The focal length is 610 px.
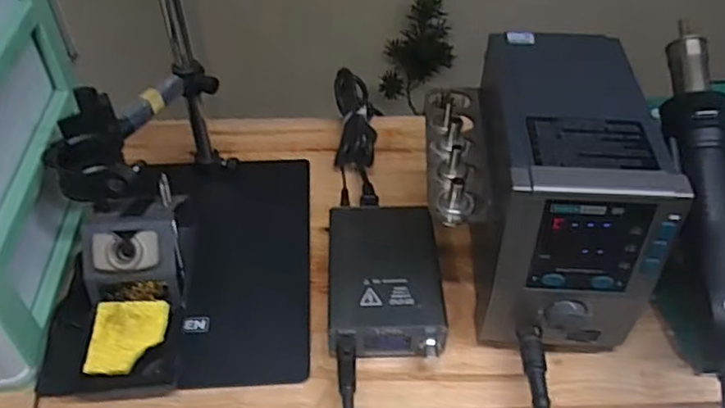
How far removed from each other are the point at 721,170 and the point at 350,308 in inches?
10.56

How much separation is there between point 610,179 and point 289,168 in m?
0.326

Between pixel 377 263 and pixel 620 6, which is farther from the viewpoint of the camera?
pixel 620 6

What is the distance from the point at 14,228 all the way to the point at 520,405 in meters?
0.381

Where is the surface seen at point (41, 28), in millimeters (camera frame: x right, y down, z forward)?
(-256, -140, 486)

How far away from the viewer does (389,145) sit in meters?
0.632

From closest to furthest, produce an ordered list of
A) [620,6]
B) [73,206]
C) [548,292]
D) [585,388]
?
1. [548,292]
2. [585,388]
3. [73,206]
4. [620,6]

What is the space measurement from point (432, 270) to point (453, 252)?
0.220 feet

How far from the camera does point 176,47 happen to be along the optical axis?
1.651ft

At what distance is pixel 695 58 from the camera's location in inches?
16.81

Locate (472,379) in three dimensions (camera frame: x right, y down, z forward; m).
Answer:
(0.083, 0.132, 0.457)

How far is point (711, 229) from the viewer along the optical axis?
38.3cm

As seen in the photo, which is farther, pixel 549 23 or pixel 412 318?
pixel 549 23

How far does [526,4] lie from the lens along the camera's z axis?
5.351ft

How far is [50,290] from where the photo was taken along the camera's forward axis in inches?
19.40

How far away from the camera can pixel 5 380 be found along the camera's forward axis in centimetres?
43.7

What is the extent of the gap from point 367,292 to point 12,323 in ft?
0.828

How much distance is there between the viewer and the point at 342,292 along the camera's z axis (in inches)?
18.08

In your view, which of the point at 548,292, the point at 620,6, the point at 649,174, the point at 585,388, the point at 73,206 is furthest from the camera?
the point at 620,6

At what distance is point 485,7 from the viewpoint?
1.648 m

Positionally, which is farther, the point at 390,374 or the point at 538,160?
the point at 390,374

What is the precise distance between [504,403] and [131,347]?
0.890ft

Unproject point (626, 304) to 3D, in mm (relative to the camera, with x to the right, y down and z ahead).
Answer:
(182, 70, 422)
